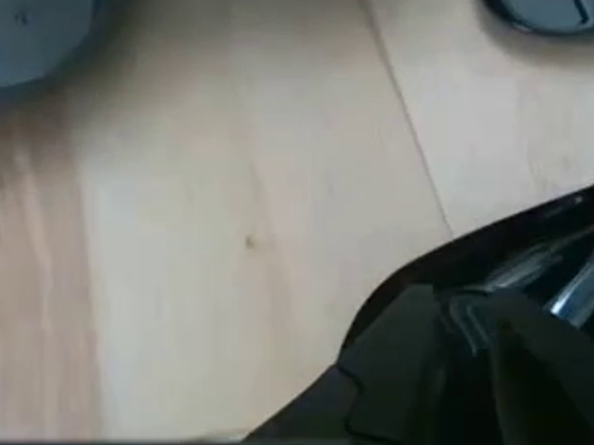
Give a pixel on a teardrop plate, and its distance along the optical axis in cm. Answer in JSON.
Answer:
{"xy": [549, 269], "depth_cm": 12.5}

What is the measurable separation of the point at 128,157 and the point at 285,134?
4.6cm

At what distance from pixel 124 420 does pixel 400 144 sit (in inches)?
3.83

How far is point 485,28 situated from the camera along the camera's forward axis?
0.534ft

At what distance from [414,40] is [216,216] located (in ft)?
0.233

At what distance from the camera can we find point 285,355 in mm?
158

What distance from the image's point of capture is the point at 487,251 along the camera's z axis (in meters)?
0.132

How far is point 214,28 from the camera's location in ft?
0.623

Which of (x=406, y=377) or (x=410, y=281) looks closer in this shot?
(x=406, y=377)

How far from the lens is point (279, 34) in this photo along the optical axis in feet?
0.598

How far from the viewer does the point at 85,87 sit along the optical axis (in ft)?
0.652

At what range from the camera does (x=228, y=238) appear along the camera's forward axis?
17.1 centimetres

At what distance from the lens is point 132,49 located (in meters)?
0.197

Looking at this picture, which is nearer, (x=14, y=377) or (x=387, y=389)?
(x=387, y=389)

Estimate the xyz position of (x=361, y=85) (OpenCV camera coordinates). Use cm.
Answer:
(1.8, -3.7, 17.0)

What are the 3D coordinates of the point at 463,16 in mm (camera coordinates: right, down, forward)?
(45, -56, 166)

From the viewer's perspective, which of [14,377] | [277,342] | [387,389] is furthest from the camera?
[14,377]

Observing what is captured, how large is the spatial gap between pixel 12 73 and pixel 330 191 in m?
0.104
